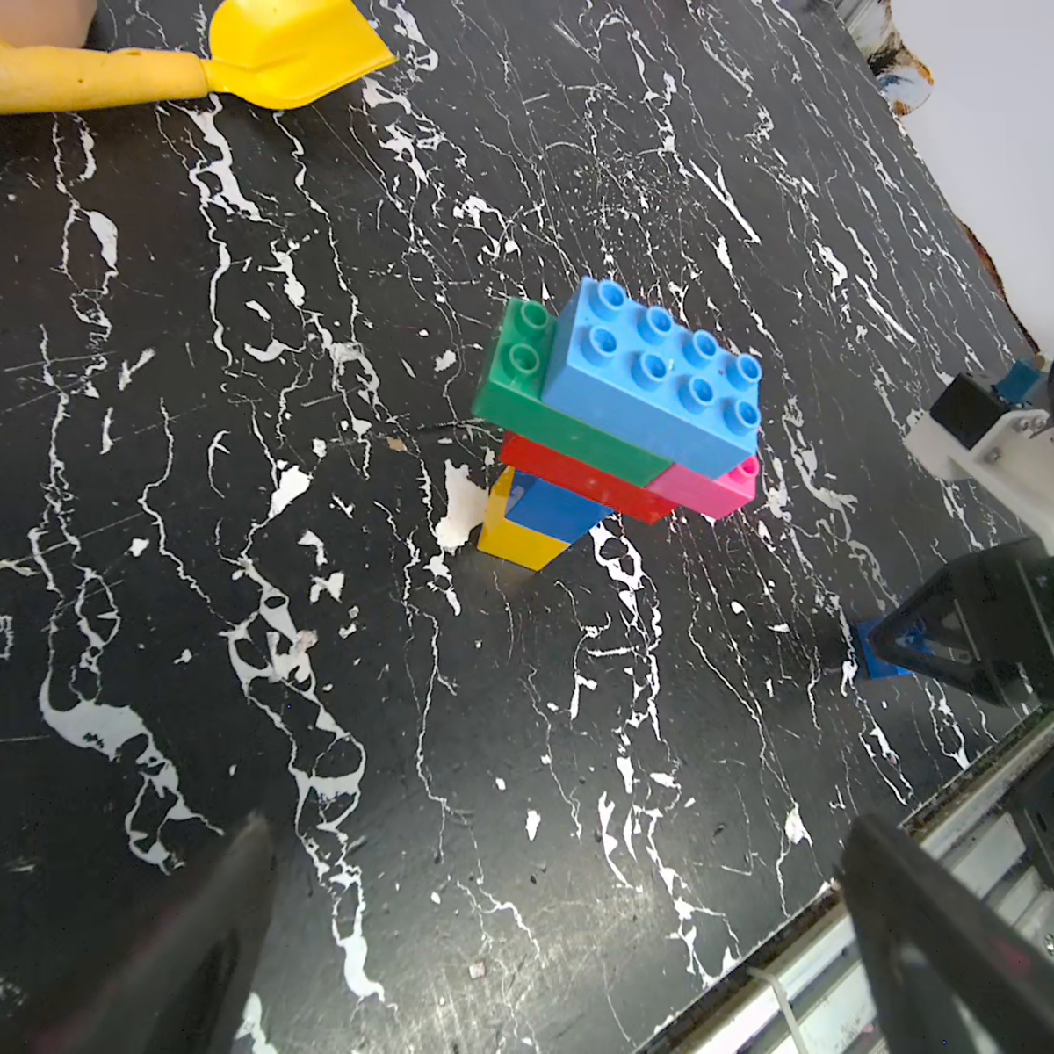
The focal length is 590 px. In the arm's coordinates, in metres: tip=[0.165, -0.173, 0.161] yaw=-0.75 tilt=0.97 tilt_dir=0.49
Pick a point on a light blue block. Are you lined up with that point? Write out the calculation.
Light blue block: at (617, 420)
Where the gripper would land if it went straight down: (388, 820)
Error right in the picture: about 0.029 m
Error up in the picture: about 0.099 m
Picture right, in the arm's axes = (cos(yaw), sin(yaw)) = (cos(-0.75), sin(-0.75)) = (0.732, -0.682)
Picture up, in the arm's axes = (-sin(yaw), cos(yaw)) = (0.682, 0.732)
Move = error right * picture right + error up * picture up = 0.029 * (0.732, -0.682) + 0.099 * (0.682, 0.732) = (0.089, 0.053) m
Target = tip + move = (0.165, -0.173) + (0.089, 0.053) = (0.254, -0.120) m
Length of the move = sqrt(0.089^2 + 0.053^2) = 0.104 m
Lined up (within 0.02 m)? 0.104 >= 0.02, so no
